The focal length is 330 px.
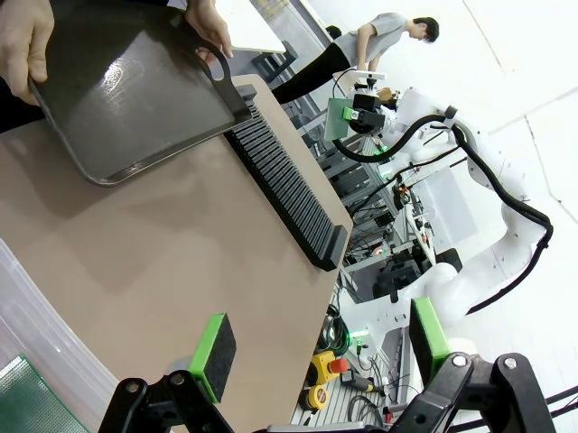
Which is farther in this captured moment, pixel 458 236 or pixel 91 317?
pixel 458 236

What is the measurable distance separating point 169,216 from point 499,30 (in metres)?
4.234

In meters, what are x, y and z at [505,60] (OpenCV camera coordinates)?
(2.601, -1.932, 2.995)

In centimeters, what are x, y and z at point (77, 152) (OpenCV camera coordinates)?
(-24.6, -8.0, 32.0)

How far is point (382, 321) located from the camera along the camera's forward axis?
940mm

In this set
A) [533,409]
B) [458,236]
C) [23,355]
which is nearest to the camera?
[533,409]

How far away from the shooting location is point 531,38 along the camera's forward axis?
2.714m

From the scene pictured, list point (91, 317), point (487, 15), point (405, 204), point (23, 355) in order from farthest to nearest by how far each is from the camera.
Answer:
1. point (487, 15)
2. point (405, 204)
3. point (91, 317)
4. point (23, 355)

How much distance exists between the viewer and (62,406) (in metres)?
0.234

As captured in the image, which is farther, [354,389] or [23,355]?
[354,389]

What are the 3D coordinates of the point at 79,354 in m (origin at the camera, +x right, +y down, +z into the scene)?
(-0.167, 0.107, 0.208)

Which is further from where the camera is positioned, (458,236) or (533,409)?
(458,236)

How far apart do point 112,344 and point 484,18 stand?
171.89 inches

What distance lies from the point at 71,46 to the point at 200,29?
278 mm

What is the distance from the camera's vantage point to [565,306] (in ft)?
7.864

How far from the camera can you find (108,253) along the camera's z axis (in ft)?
1.193

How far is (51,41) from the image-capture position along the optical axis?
307 mm

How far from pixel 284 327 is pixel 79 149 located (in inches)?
17.80

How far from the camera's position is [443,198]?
2450 mm

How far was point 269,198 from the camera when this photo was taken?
0.725 meters

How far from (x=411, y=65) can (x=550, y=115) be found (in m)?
1.962

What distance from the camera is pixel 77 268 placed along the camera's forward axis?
32.0 centimetres

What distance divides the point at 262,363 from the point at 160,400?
17.61 inches
